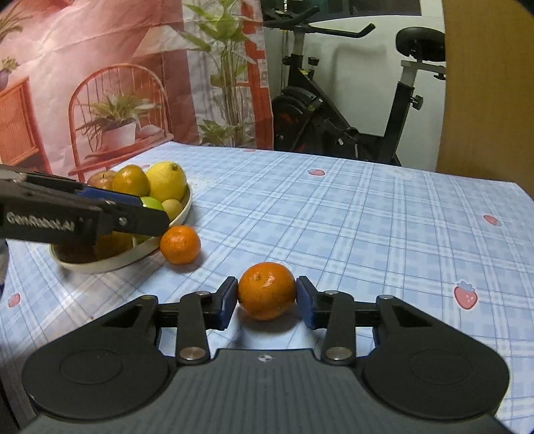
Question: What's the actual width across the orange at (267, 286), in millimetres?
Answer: 34 mm

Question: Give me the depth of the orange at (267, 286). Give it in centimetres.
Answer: 13.0 cm

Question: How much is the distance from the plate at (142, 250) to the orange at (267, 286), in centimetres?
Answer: 13.3 cm

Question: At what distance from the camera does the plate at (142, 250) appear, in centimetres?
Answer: 20.3 cm

